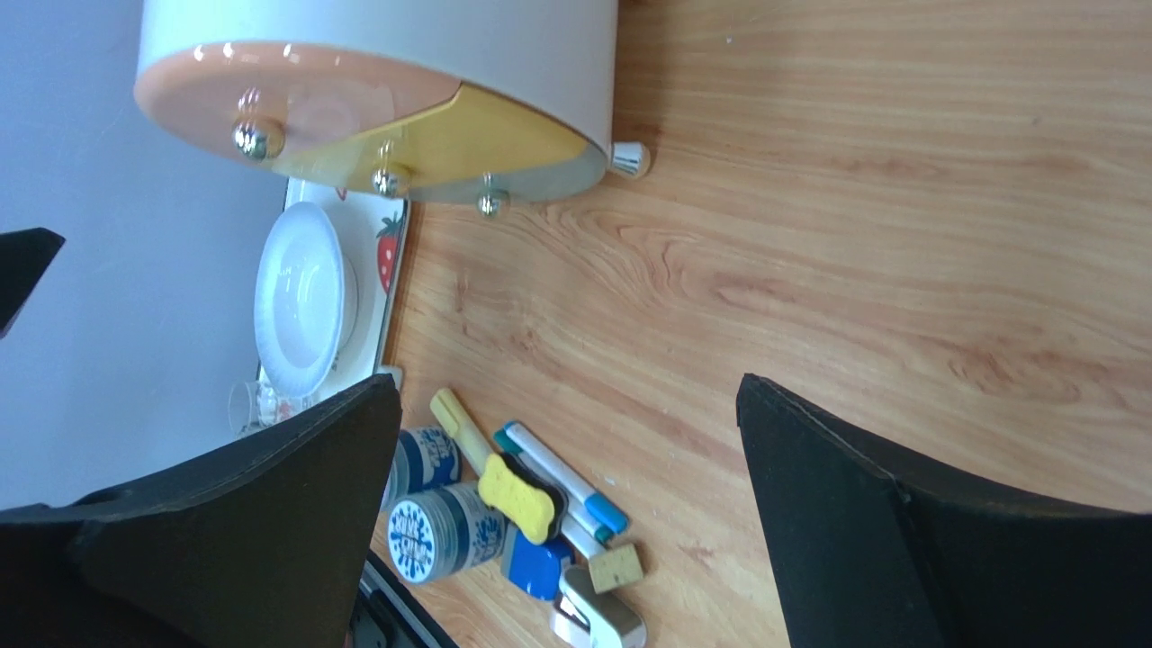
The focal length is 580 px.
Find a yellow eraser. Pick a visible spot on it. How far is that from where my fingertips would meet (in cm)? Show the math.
Where the fingertips would meet: pixel (566, 389), depth ≈ 14.9 cm
Yellow eraser: pixel (614, 565), depth ≈ 36.6 cm
Ahead = object depth - fingertip depth = 36.6 - 14.9 = 21.7 cm
Right of the fingertips ≈ 2.9 cm
Down from the fingertips ≈ 13.7 cm
Total distance = sqrt(ahead^2 + right^2 + down^2) = sqrt(21.7^2 + 2.9^2 + 13.7^2) = 25.8 cm
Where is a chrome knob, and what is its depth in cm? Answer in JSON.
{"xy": [257, 133], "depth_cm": 26.9}
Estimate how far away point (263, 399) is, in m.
0.665
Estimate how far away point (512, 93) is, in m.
0.242
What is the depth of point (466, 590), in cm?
48.7
